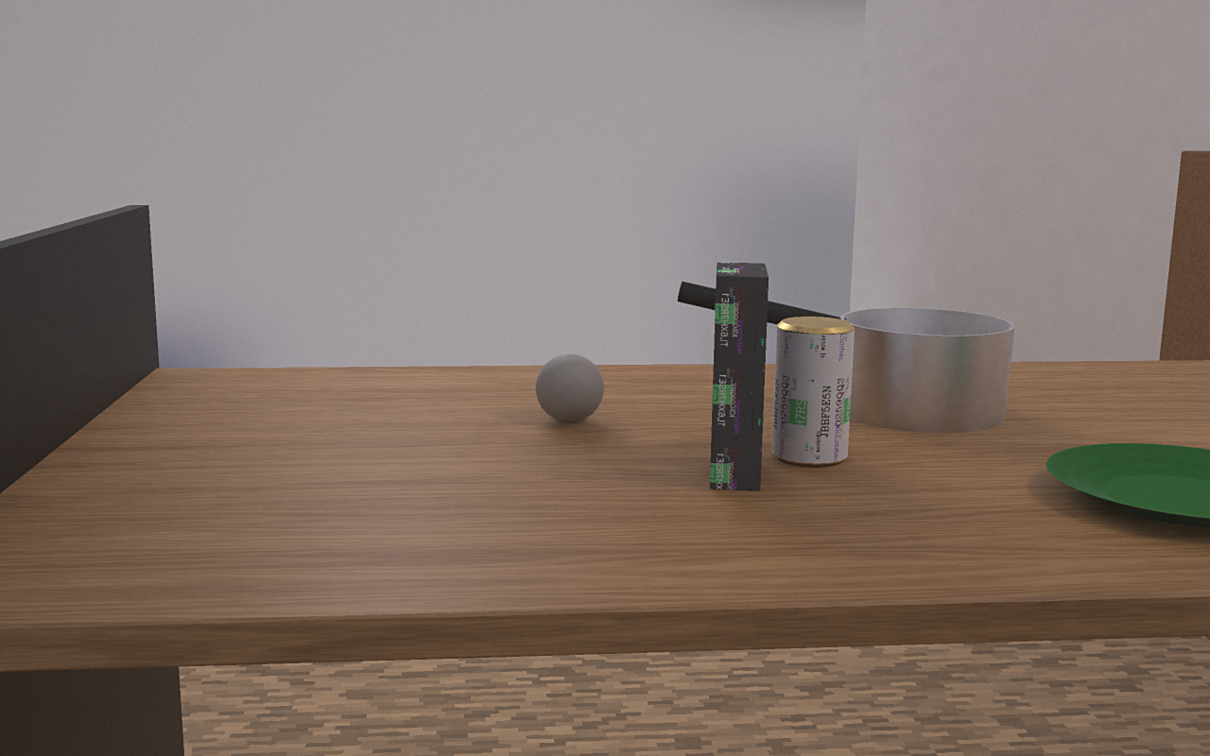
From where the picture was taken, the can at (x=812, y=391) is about 41.7 inches away.
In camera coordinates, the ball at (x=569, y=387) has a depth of 46.6 inches.
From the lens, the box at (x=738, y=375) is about 38.9 inches away.
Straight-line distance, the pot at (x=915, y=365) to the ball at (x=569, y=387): 12.9 inches.
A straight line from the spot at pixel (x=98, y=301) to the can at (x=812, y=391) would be 27.6 inches long.
